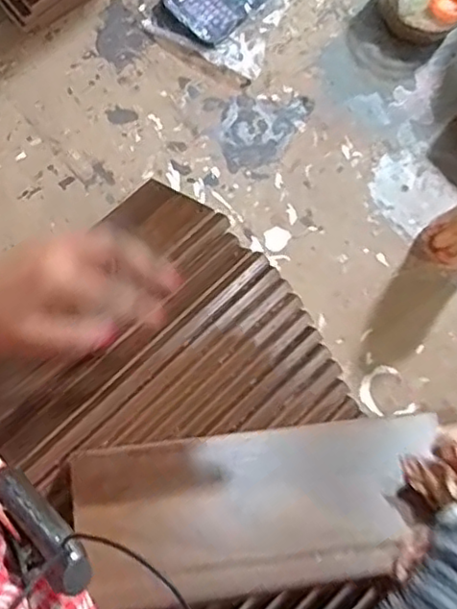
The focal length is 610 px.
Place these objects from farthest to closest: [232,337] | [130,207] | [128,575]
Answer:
[130,207] → [232,337] → [128,575]

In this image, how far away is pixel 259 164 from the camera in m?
0.660

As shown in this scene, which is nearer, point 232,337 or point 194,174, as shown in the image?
point 232,337

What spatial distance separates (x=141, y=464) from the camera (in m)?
0.450

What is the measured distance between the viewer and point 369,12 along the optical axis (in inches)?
28.71

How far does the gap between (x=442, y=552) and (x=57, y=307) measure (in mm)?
273

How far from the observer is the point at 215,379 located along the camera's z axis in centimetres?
49.8

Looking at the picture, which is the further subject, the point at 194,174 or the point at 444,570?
the point at 194,174

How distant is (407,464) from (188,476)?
0.485ft

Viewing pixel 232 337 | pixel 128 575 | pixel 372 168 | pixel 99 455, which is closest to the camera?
pixel 128 575

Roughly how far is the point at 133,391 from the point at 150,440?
1.52 inches

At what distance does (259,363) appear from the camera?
51.0 centimetres

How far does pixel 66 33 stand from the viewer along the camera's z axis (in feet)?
2.092

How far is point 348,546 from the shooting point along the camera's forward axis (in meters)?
0.427

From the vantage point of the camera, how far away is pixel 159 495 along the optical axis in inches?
17.13

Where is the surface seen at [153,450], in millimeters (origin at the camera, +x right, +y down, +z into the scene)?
(-58, 107, 460)

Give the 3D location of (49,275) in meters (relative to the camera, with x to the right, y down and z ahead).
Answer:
(-0.121, -0.020, 0.397)

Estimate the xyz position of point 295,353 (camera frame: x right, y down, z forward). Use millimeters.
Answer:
(50, 38, 520)

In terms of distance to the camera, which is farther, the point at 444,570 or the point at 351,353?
the point at 351,353

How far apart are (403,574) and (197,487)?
0.441 feet

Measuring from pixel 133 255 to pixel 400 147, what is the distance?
0.391 meters

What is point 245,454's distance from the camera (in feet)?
1.536

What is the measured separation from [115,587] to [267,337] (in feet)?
0.730
